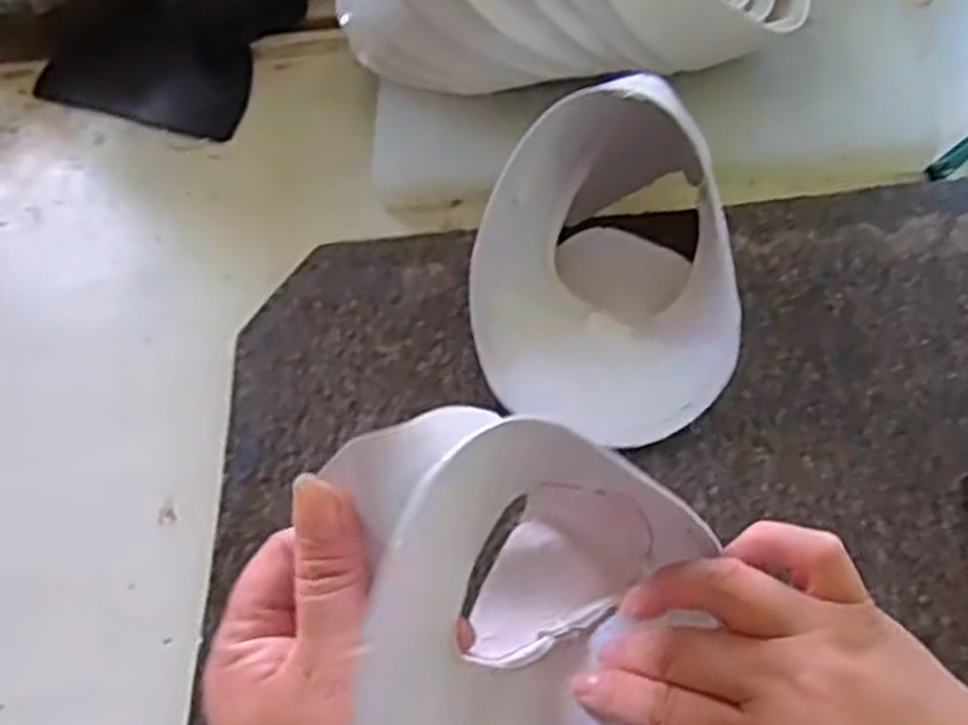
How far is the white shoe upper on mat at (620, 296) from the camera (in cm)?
41.8
